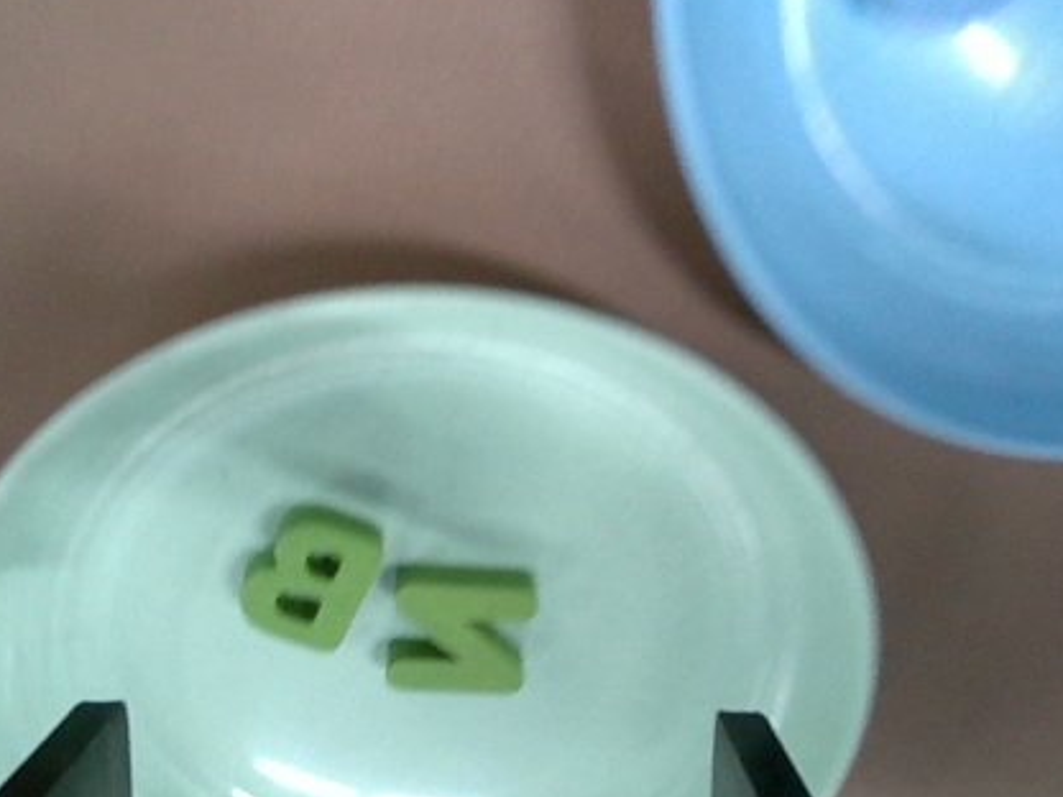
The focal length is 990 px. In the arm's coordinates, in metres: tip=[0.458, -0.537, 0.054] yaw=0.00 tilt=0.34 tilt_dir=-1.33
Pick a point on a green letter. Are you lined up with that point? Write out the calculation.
Green letter: pixel (458, 604)
Going straight down, the gripper lands at: (417, 600)
Error right in the image ~ 0.009 m
Error up in the image ~ -0.001 m
Image right, in the arm's axes = (cos(yaw), sin(yaw)) = (cos(0.00), sin(0.00)) = (1.000, 0.000)
Image up, in the arm's axes = (-sin(yaw), cos(yaw)) = (0.000, 1.000)
Move = error right * image right + error up * image up = 0.009 * (1.000, 0.000) + (-0.001) * (0.000, 1.000) = (0.009, -0.001) m
Goal = tip + move = (0.458, -0.537) + (0.009, -0.001) = (0.467, -0.538) m
Distance to move = sqrt(0.009**2 + (-0.001)**2) = 0.009 m
Lined up (within 0.02 m)? 0.009 < 0.02, so yes
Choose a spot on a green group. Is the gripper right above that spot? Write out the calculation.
Green group: pixel (305, 588)
Going straight down, the gripper lands at: (417, 600)
Error right in the image ~ -0.022 m
Error up in the image ~ 0.005 m
Image right, in the arm's axes = (cos(yaw), sin(yaw)) = (cos(0.00), sin(0.00)) = (1.000, 0.000)
Image up, in the arm's axes = (-sin(yaw), cos(yaw)) = (0.000, 1.000)
Move = error right * image right + error up * image up = -0.022 * (1.000, 0.000) + 0.005 * (0.000, 1.000) = (-0.022, 0.005) m
Goal = tip + move = (0.458, -0.537) + (-0.022, 0.005) = (0.436, -0.532) m
Distance to move = sqrt((-0.022)**2 + 0.005**2) = 0.023 m
Lined up (within 0.02 m)? 0.023 >= 0.02, so no
